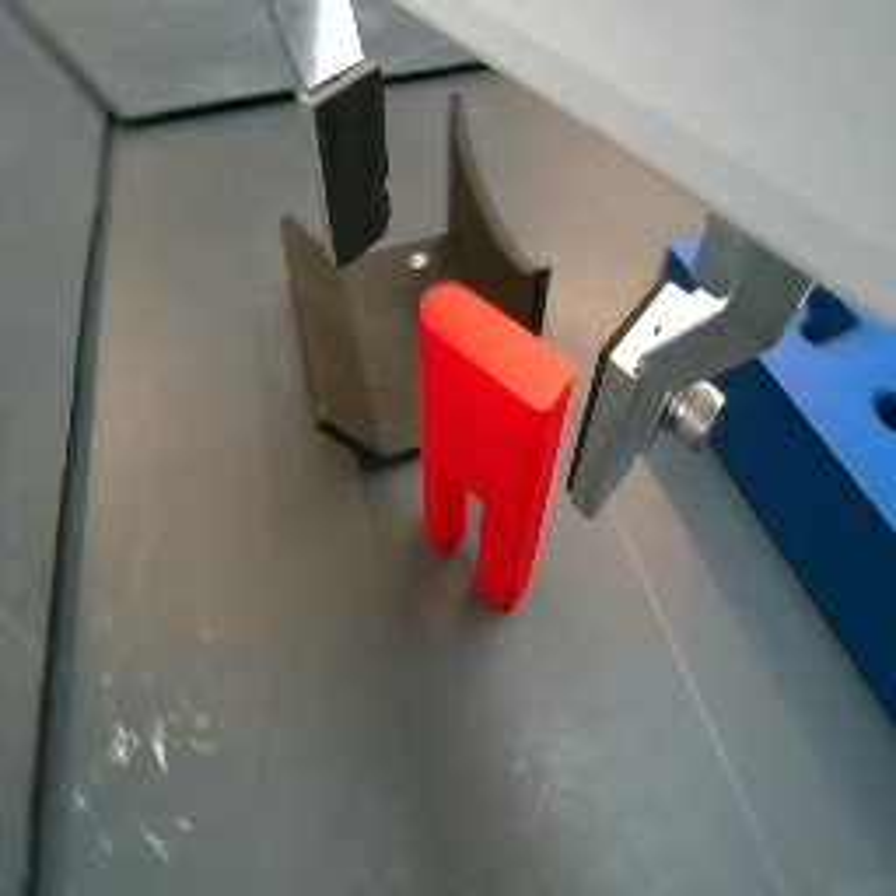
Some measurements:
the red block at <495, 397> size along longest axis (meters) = 0.103
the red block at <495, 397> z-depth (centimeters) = 16.6
